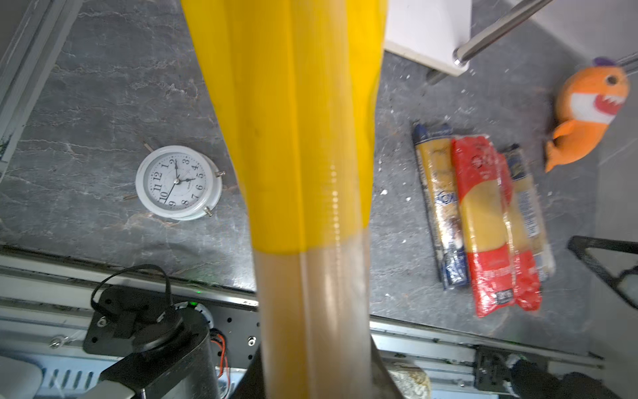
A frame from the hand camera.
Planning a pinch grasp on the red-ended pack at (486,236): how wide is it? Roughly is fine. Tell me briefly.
The red-ended pack at (486,236): about 78 millimeters.
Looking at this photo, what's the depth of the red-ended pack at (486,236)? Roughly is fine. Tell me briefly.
380 millimeters.
